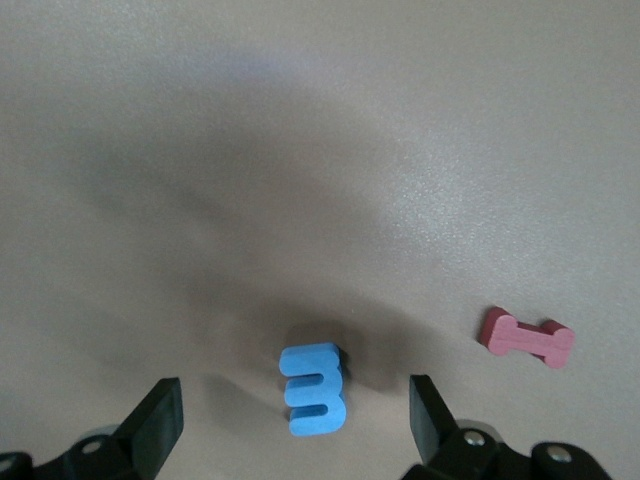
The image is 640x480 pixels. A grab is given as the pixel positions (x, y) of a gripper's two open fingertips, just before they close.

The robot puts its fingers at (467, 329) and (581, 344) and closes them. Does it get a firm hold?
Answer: Yes

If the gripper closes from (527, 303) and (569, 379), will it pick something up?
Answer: No

